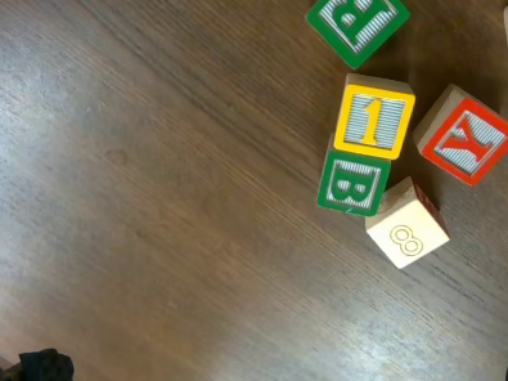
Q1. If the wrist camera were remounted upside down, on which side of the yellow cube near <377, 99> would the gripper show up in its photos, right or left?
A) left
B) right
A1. B

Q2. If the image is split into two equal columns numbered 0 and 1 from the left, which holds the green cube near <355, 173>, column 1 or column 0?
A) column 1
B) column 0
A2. A

